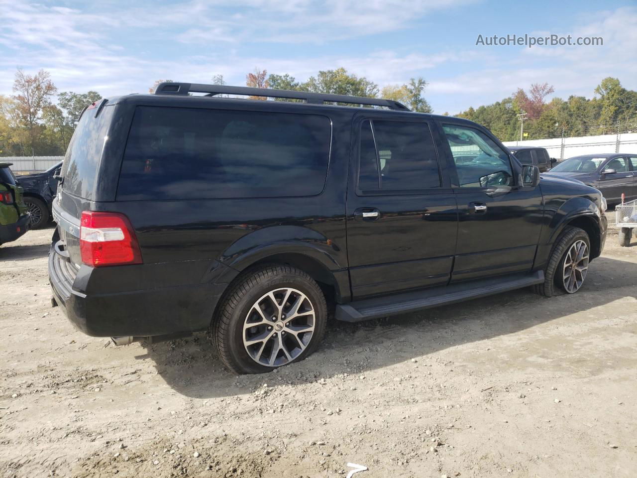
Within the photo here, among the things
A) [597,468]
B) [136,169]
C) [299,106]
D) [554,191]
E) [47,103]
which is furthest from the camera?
[47,103]

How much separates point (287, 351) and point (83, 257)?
5.29 ft

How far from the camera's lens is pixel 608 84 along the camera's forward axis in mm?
68375

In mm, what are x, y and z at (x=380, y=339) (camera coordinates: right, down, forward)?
(553, 887, 4344)

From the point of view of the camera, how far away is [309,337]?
380 centimetres

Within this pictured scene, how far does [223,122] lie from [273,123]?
387mm

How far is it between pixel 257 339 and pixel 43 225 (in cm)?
1023

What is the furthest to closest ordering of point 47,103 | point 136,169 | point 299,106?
1. point 47,103
2. point 299,106
3. point 136,169

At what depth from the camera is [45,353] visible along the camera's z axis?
4.07 metres

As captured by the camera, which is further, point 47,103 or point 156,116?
point 47,103

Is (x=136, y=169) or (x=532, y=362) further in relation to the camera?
(x=532, y=362)

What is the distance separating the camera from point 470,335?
4.44 m

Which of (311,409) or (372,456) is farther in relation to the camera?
(311,409)

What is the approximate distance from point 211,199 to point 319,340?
1433mm

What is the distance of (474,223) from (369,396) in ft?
6.50

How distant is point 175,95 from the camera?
3371 millimetres

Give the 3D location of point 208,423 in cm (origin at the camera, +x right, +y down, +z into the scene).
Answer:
(-67, 113, 300)

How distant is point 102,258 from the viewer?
2982 mm

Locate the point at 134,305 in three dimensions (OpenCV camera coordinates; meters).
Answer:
(-1.17, 0.42, 3.11)

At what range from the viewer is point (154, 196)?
309 cm

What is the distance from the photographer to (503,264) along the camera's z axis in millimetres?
4863

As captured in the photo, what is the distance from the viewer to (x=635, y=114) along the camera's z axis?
66.6 metres

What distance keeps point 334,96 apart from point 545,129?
72.4m
